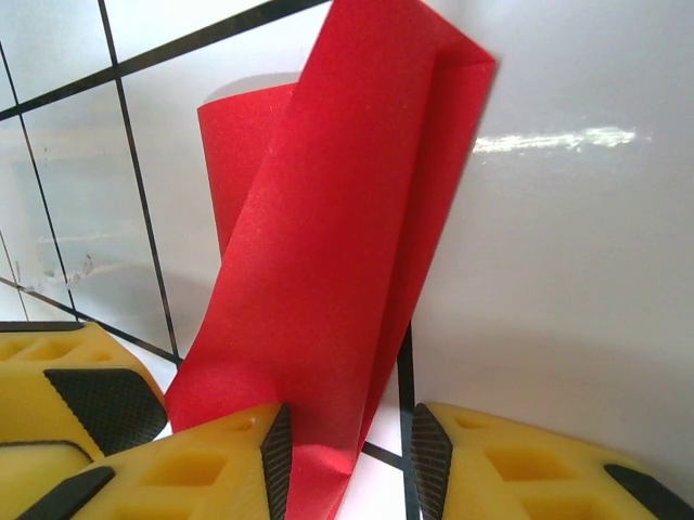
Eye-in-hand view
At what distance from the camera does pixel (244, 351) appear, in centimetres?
around 8.5 cm
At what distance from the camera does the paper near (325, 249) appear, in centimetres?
around 7.2 cm
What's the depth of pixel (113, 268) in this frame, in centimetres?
around 17.3 cm
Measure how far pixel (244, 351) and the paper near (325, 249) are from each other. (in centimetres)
around 2.9 cm
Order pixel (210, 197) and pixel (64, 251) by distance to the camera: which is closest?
pixel (210, 197)
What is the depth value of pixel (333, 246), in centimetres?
around 7.1 cm
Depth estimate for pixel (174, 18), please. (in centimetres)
around 10.7 cm
